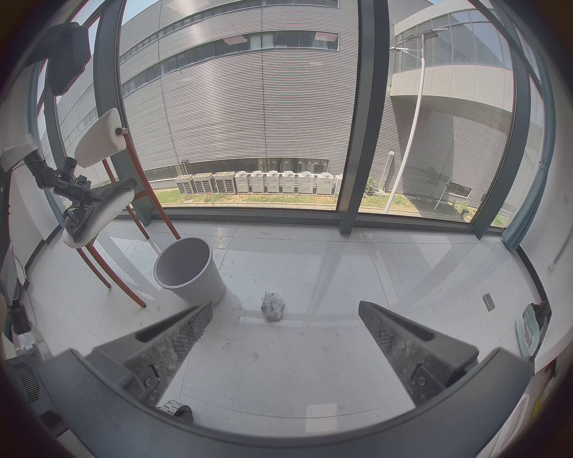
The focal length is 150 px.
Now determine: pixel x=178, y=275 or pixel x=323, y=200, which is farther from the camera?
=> pixel x=323, y=200
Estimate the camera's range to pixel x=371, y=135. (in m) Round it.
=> about 0.54 m
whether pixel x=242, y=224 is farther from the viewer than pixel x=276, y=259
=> yes
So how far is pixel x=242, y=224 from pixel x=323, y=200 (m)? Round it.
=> about 0.54 m
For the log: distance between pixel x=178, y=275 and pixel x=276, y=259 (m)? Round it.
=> about 0.46 m
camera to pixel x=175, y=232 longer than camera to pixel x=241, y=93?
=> yes
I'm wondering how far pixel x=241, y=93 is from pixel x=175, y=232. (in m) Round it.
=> about 0.81 m
